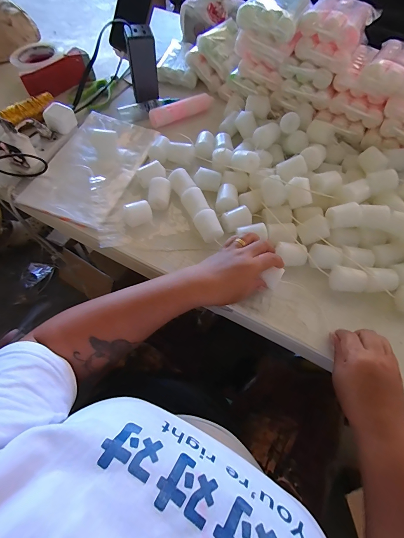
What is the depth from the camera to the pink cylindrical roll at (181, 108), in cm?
58.0
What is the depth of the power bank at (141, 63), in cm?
55.1
